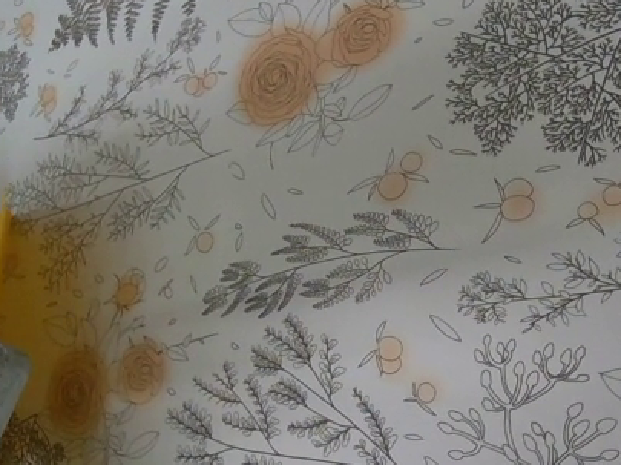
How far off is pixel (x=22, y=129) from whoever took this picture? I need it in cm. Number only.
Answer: 35.3
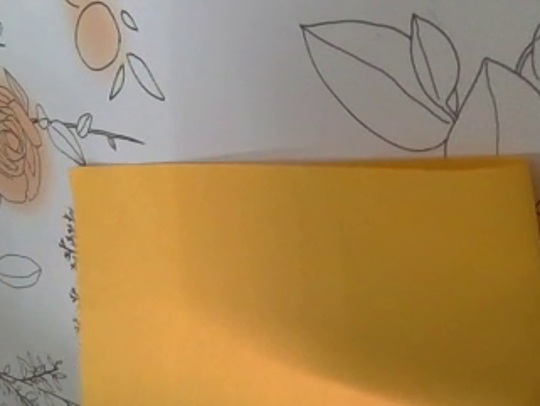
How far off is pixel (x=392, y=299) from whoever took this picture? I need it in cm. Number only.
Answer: 9.2
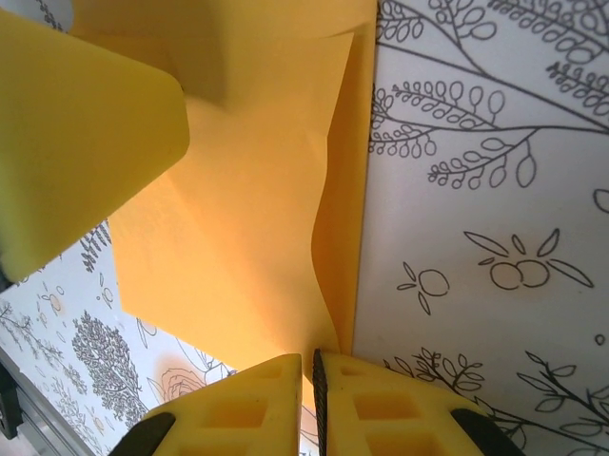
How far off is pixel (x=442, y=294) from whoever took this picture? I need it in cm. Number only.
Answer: 7.1
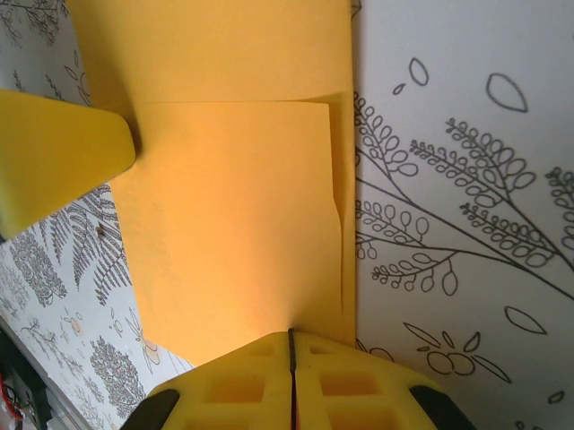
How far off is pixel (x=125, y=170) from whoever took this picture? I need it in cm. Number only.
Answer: 10.2
